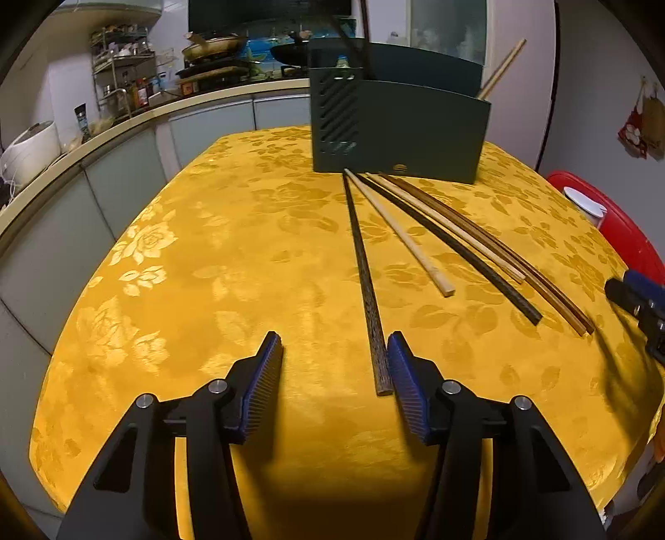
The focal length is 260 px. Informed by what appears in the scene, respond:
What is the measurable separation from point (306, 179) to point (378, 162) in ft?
0.28

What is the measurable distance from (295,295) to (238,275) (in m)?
0.04

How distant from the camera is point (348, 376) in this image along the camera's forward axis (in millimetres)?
116

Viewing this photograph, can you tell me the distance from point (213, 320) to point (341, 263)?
9.0 centimetres

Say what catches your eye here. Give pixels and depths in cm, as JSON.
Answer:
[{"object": "worktop", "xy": [232, 258], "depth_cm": 17.8}, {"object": "dark speckled chopstick", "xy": [365, 283], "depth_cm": 15.8}, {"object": "dark green utensil holder", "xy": [399, 129], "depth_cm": 24.1}, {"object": "pale short chopstick", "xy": [403, 237], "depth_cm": 18.9}, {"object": "long dark chopstick", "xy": [470, 256], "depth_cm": 17.2}]

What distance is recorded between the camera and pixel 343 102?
225 mm

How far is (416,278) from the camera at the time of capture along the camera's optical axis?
0.16 metres

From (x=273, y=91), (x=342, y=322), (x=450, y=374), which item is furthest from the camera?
(x=273, y=91)

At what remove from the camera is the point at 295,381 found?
0.375 ft

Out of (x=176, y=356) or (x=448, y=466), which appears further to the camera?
(x=176, y=356)

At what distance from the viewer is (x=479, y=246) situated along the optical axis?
0.18 metres

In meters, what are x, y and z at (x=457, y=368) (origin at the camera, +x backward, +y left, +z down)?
(-0.116, -0.065, 0.048)

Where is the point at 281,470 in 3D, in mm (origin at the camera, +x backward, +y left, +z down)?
(-83, 21, 82)

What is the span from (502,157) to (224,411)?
58.5 cm

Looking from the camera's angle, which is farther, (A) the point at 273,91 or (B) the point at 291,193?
(A) the point at 273,91

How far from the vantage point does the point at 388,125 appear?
23.9cm

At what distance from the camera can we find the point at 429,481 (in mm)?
77

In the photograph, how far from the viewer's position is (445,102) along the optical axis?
0.687 ft
